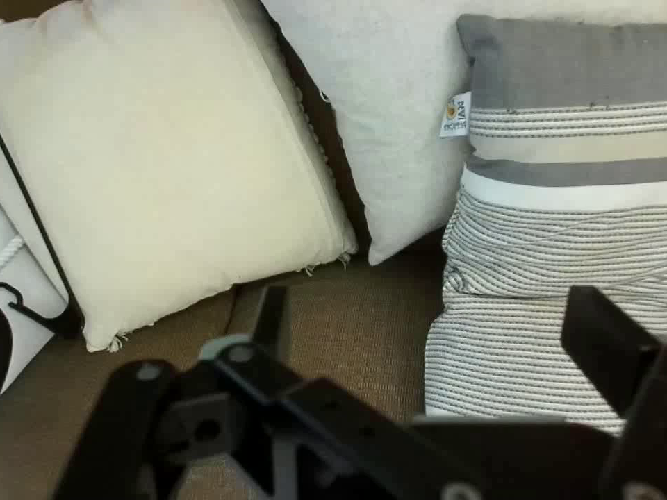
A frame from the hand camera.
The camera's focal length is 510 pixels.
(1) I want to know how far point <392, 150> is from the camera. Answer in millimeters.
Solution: roughly 583 mm
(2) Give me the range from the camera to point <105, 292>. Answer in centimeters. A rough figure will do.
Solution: roughly 69 cm
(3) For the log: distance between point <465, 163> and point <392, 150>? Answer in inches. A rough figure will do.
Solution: roughly 3 in
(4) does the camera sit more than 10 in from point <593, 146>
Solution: yep
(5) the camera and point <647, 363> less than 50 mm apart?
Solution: nope
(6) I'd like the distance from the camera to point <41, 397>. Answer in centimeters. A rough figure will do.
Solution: roughly 77 cm
